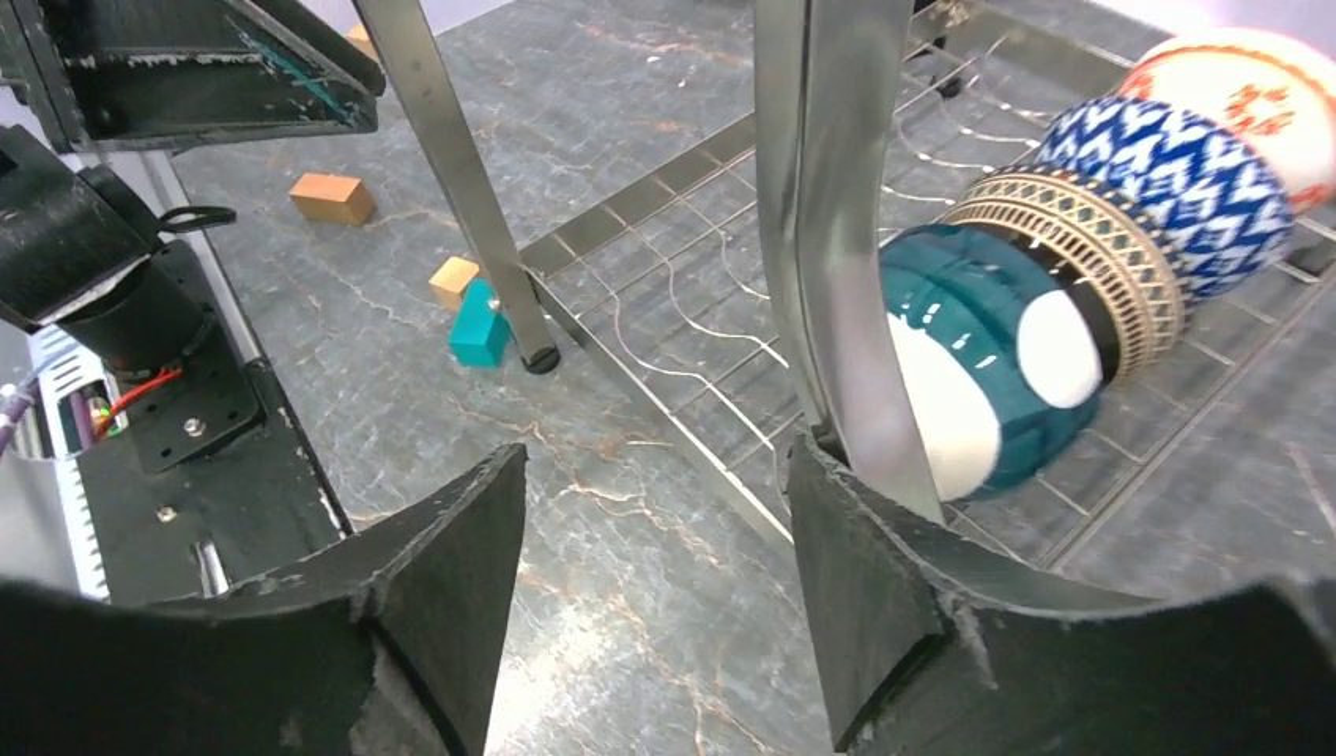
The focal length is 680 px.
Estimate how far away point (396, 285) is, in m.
0.466
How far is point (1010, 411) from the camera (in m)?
0.232
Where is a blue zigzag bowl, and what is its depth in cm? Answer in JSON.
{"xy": [1143, 145], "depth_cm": 27.7}
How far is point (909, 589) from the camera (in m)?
0.079
